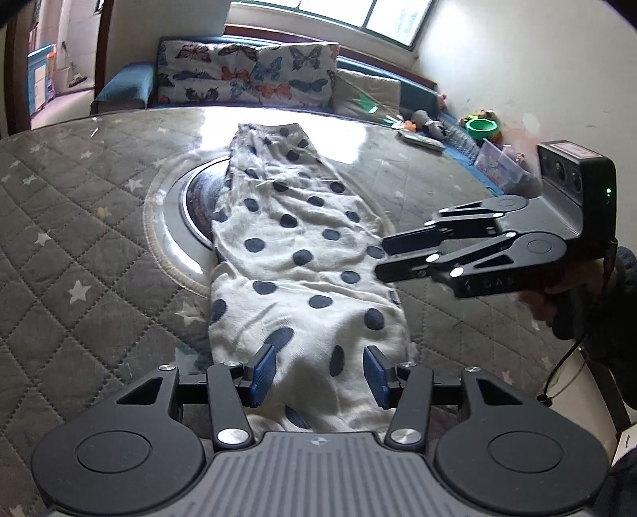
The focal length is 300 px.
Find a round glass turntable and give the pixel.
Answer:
(179, 223)

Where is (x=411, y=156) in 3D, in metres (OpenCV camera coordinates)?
(0.201, -0.271, 0.596)

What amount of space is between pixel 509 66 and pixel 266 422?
2769 millimetres

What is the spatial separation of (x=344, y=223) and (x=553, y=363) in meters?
0.337

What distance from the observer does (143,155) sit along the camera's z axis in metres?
0.321

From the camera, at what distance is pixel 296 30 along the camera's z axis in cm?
180.9

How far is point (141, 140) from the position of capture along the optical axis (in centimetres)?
34.3

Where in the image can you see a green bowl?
(483,127)

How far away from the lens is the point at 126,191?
0.269 metres

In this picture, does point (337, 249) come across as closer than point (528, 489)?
No

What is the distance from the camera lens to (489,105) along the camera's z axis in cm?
183.2

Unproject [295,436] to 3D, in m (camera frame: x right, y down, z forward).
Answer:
(-0.006, 0.036, 0.061)

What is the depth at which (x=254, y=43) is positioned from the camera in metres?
1.361

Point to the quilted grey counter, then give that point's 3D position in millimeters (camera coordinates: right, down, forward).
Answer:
[80,223], at (-242, -56, 221)

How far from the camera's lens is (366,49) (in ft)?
6.965

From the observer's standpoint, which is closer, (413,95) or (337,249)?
(337,249)

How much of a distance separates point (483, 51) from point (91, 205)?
9.577 feet

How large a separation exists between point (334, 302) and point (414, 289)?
4.66 inches

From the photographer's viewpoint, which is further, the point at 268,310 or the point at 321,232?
the point at 321,232

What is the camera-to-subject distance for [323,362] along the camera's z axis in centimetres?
17.6
